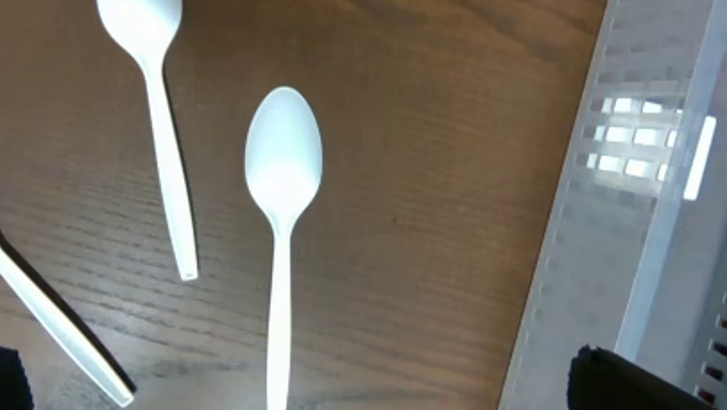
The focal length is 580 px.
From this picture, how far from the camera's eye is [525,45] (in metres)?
0.301

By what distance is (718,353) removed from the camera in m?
0.337

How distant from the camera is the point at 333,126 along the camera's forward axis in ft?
0.929

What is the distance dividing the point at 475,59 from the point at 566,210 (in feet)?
0.289

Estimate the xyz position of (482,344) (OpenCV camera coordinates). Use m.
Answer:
(0.062, 0.074, 0.323)

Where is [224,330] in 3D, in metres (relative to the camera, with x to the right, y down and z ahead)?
(-0.070, 0.062, 0.286)

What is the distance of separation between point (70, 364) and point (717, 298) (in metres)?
0.341

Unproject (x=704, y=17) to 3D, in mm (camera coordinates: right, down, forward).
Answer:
(130, -73, 236)

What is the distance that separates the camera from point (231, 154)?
0.273 m

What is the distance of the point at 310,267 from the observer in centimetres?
29.2

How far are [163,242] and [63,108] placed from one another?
0.078 meters

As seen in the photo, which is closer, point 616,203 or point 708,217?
point 616,203

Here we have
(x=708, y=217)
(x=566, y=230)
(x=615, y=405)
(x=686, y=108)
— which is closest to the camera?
(x=615, y=405)

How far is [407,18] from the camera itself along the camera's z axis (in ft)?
0.929

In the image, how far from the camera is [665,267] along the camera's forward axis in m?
0.339

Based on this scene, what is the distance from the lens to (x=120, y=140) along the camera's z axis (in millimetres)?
259

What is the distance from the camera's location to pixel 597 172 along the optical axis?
0.287 metres

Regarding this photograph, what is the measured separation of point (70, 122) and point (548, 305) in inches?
9.76

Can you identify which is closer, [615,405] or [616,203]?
[615,405]

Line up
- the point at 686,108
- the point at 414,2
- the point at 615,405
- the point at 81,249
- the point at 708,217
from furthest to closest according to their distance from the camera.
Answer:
the point at 708,217 → the point at 414,2 → the point at 81,249 → the point at 686,108 → the point at 615,405

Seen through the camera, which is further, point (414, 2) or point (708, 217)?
point (708, 217)

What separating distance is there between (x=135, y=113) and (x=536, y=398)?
0.236m

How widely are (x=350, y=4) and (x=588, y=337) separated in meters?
0.185
